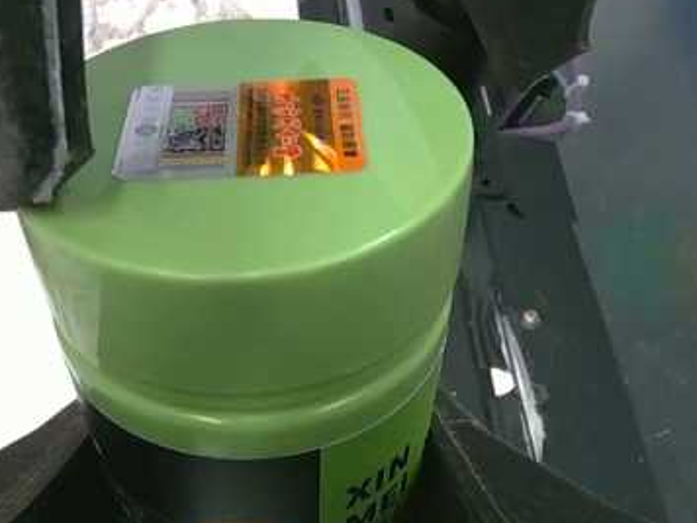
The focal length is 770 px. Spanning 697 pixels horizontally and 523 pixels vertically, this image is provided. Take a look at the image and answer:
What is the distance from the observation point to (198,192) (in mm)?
70

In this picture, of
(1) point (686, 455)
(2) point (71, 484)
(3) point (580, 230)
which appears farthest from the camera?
(3) point (580, 230)

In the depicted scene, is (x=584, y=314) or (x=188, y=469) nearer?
(x=188, y=469)

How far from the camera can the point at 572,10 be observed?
11.3 cm

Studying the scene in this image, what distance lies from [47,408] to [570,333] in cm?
27.3

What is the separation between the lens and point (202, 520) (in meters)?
0.090

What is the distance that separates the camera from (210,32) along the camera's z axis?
0.311 feet

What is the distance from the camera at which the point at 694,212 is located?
1.658ft

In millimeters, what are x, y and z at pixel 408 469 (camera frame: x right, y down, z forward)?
(8, 28, 101)

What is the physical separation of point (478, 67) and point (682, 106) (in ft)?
0.595

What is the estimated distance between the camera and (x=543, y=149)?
50.6cm

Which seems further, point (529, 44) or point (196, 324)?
point (529, 44)

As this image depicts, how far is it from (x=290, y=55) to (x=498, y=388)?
13.01 inches

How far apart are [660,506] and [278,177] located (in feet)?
1.208

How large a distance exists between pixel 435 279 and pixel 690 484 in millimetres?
369

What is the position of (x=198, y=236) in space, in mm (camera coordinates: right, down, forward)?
(-13, -2, 66)

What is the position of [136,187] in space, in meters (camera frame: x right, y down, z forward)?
(-0.020, -0.007, 0.071)

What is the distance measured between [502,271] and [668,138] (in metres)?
0.191

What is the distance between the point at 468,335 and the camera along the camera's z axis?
41.2 cm

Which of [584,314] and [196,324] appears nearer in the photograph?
[196,324]

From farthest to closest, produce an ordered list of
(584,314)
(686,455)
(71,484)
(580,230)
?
1. (580,230)
2. (584,314)
3. (686,455)
4. (71,484)

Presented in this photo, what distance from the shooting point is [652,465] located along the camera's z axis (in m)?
0.390

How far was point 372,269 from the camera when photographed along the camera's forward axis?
0.222 feet
